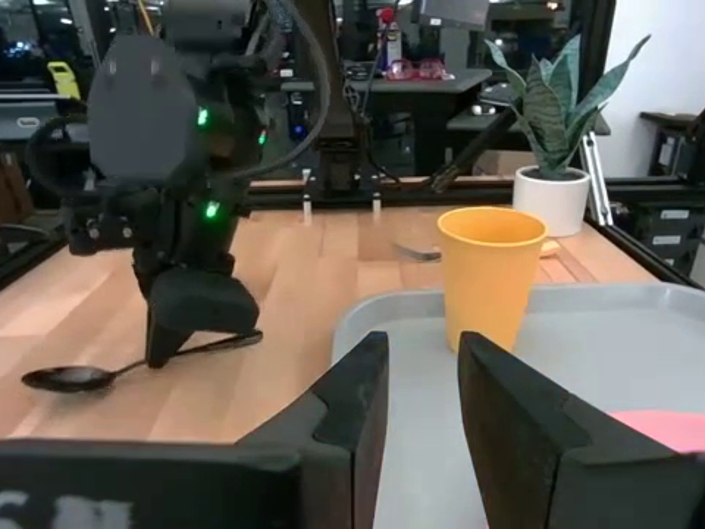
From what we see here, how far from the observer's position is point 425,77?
1249mm

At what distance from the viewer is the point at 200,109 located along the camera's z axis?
27.1 centimetres

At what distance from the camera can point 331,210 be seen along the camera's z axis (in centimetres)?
78.5

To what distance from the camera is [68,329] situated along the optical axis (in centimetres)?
46.5

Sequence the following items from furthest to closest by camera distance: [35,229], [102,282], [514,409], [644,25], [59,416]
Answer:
[644,25] → [35,229] → [102,282] → [59,416] → [514,409]

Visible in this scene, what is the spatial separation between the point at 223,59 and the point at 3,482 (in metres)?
0.32

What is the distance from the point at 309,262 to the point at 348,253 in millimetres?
55

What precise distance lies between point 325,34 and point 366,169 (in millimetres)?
261

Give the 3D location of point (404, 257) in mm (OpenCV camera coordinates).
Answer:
(67, -8, 601)

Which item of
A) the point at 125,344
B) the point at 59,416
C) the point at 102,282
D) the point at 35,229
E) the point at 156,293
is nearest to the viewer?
the point at 156,293

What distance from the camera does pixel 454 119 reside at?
3.804 ft

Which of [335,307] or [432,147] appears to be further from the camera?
[432,147]

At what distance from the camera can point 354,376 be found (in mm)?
80

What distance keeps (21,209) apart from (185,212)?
3.53 m

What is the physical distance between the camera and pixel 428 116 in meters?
1.16

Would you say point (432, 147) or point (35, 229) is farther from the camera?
point (432, 147)

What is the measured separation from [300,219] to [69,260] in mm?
314

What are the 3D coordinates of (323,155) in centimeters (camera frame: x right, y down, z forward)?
(-4.4, -17.1, 75.0)

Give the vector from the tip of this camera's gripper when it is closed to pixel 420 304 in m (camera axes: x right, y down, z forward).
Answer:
(0.051, 0.019, 0.354)

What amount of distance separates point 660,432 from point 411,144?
995mm

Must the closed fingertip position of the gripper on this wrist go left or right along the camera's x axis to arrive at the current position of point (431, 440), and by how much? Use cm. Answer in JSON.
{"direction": "right", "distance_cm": 3.7}

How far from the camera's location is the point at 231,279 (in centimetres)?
34.4

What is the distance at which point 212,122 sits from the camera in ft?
0.91

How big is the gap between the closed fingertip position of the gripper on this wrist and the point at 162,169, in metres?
0.22

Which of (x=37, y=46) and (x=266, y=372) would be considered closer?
(x=266, y=372)

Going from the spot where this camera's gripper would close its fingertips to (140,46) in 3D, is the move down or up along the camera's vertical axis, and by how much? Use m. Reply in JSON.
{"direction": "up", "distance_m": 0.145}

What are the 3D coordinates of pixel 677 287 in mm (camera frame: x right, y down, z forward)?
(319, 22, 445)
